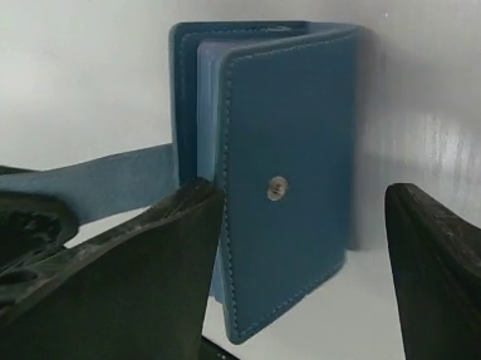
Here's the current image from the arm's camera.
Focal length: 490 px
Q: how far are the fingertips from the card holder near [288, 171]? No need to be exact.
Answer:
1 inch
